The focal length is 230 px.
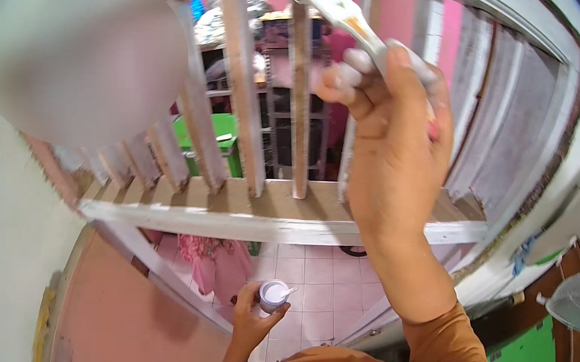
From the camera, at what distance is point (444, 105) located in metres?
0.123

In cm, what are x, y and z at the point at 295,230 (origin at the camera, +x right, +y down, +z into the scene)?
(0.7, 6.8, 31.7)

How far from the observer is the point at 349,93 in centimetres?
14.5

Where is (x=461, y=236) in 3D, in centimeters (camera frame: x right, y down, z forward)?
(28.4, 8.6, 29.6)

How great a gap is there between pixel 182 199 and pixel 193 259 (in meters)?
0.987

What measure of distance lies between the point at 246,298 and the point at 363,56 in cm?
42.7

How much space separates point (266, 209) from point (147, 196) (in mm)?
218

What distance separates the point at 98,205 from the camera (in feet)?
1.135

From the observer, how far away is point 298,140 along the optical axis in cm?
27.2

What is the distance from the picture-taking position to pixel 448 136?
126 millimetres

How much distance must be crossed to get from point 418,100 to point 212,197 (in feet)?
1.027

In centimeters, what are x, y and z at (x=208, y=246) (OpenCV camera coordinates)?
(-43.9, 35.0, 116.4)

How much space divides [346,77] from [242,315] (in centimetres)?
42.1

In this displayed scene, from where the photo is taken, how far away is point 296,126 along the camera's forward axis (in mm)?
259

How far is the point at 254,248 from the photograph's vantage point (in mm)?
2311

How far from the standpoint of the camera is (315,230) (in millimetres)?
315

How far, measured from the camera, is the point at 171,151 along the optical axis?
0.313 metres

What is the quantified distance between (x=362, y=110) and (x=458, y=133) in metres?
0.179
